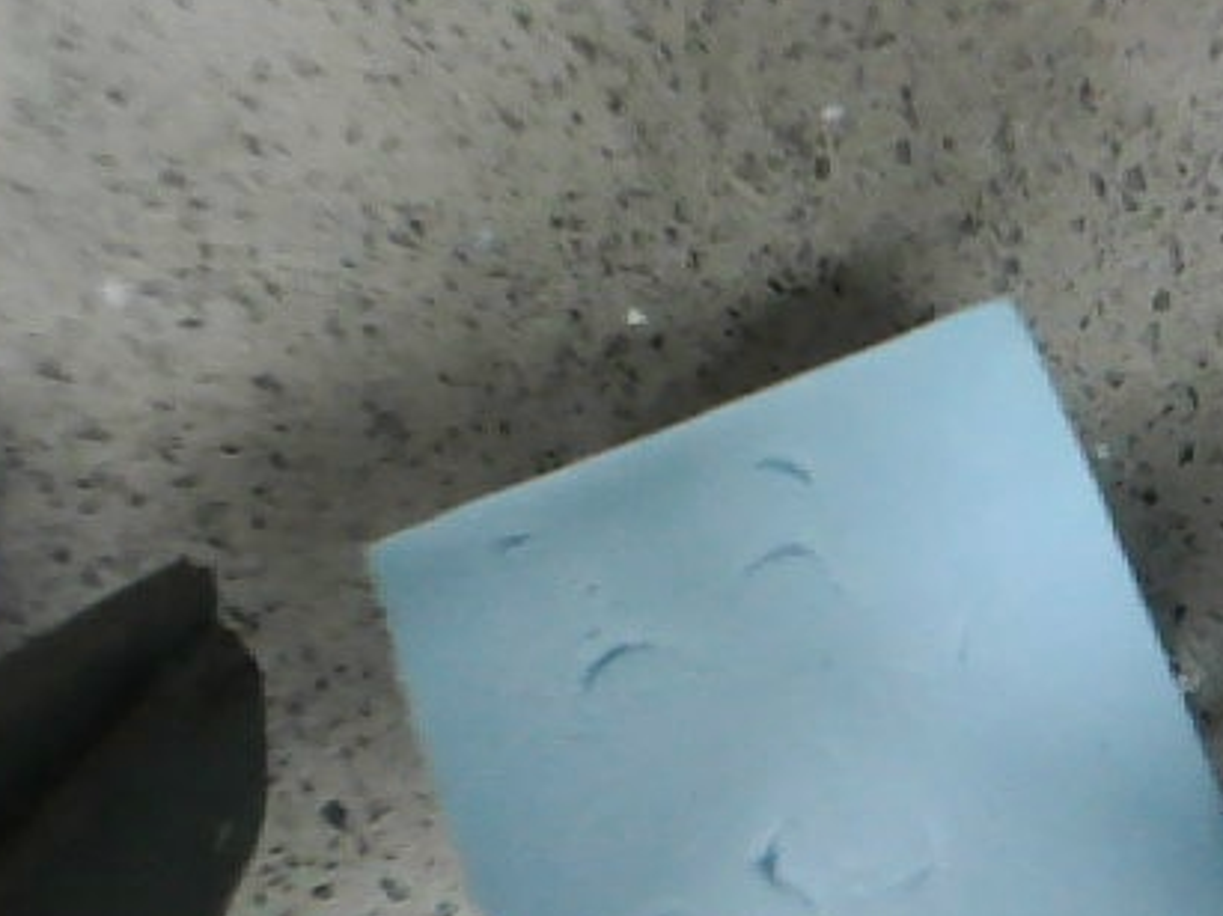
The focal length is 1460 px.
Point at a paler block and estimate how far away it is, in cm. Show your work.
Location: (816, 765)
Edges: (472, 894), (1157, 628)
Size in pixels = sqrt((1157 - 472)^2 + (894 - 628)^2) = 735 px
True size ≈ 5.9 cm
Depth = focal length * true size / size in pixels = 1460 * 5.9 / 735 = 11.7 cm
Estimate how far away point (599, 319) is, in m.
0.182
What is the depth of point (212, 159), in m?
0.184
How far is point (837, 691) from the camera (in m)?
0.119
